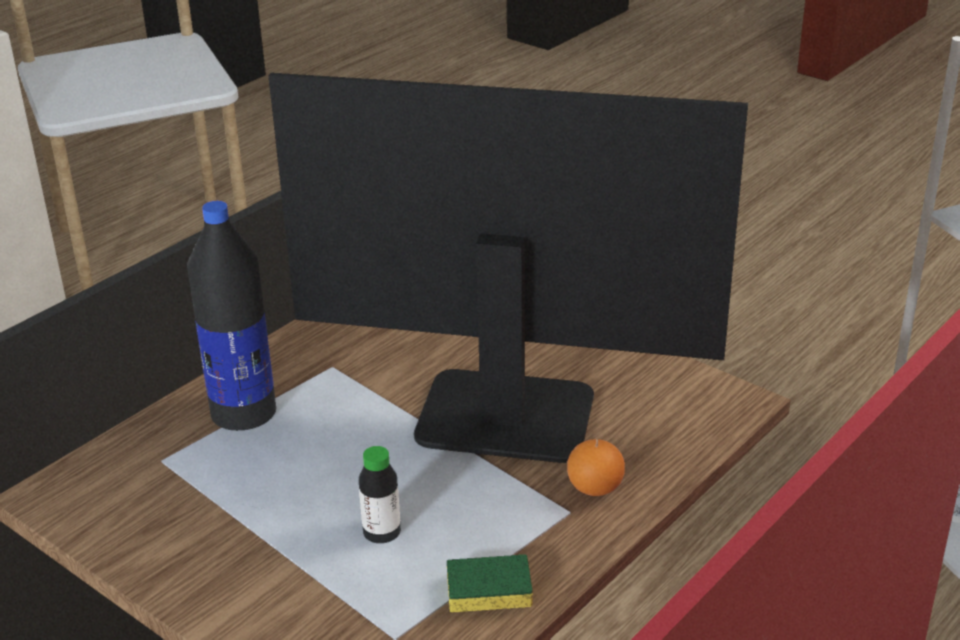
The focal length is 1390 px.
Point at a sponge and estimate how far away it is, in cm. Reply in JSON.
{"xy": [489, 583], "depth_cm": 154.5}
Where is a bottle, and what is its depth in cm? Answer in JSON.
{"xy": [379, 497], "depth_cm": 160.3}
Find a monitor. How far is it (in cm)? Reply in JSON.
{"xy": [510, 234], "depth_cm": 168.4}
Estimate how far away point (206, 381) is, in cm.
181.3
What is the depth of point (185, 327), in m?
2.074
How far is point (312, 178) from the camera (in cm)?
169.7
